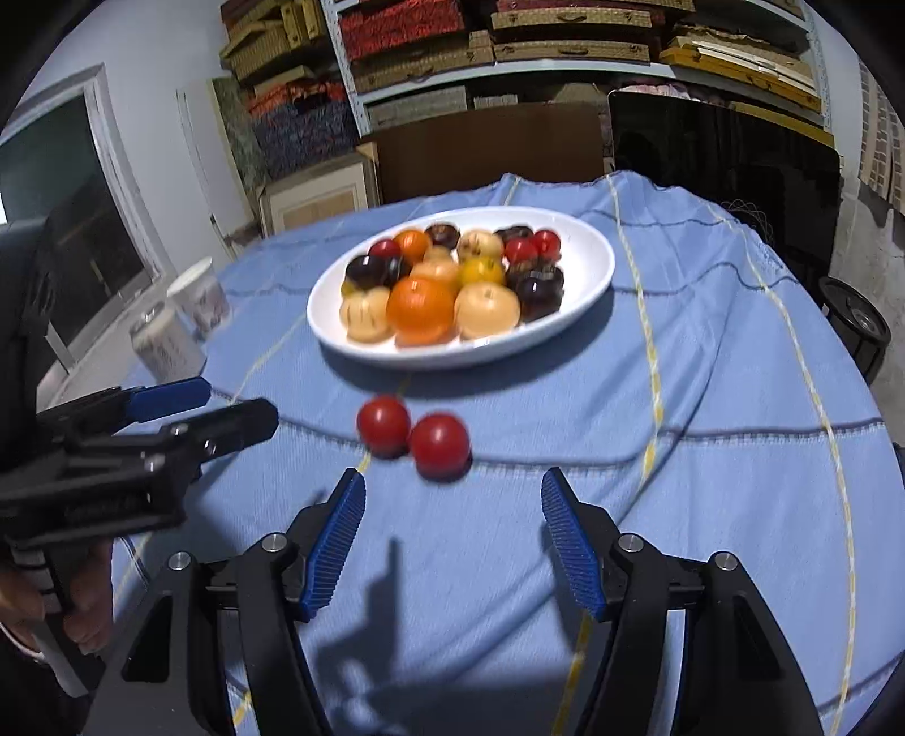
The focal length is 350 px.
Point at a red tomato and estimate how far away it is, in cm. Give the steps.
Position in the image: (382, 423)
Opposite edges: (383, 396), (383, 456)
Apparent size = 456 - 396 = 60 px
True size ≈ 3.3 cm
Distance from the camera = focal length · true size / apparent size = 350 · 3.3 / 60 = 19.2 cm
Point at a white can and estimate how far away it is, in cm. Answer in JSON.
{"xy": [164, 346], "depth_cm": 25.8}
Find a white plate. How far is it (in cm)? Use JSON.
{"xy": [589, 261], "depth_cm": 26.1}
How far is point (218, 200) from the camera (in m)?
1.123
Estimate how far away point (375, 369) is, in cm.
24.5
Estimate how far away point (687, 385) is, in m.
0.161
